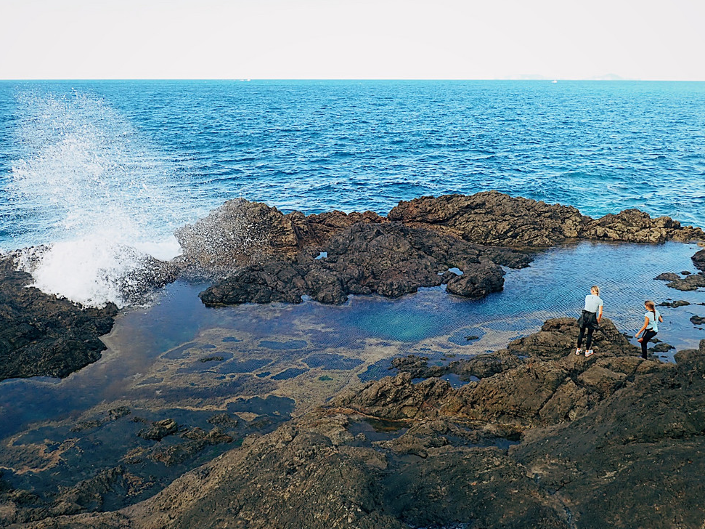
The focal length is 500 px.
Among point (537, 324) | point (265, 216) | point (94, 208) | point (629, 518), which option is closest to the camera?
point (629, 518)

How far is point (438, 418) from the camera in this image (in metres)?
9.47

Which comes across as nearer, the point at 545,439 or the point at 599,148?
the point at 545,439

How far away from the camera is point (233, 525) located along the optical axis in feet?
18.0

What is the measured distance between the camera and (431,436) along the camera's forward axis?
8.32 meters

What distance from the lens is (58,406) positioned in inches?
426

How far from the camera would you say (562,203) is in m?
29.7

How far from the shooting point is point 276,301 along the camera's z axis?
16153 mm

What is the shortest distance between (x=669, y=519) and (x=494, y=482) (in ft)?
5.88

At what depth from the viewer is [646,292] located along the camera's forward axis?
16.1 metres

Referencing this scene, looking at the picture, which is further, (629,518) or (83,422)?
(83,422)

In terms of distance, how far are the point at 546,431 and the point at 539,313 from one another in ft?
24.1

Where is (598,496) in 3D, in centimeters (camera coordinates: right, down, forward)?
(272, 256, 544)

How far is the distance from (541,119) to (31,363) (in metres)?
76.5

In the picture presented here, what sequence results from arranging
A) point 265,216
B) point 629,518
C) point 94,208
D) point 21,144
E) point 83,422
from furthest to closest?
point 21,144, point 94,208, point 265,216, point 83,422, point 629,518

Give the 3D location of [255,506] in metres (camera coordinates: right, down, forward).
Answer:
(-1.11, 2.79, 5.73)

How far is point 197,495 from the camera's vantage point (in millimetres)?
6717

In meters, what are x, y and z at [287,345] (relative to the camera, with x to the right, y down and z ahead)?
(-1.74, 2.17, 13.35)

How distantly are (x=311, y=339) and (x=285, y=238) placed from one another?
819cm

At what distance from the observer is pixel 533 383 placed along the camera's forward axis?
960 centimetres

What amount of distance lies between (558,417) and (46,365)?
11.6m

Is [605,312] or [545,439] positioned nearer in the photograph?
[545,439]

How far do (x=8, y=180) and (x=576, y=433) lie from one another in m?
37.3
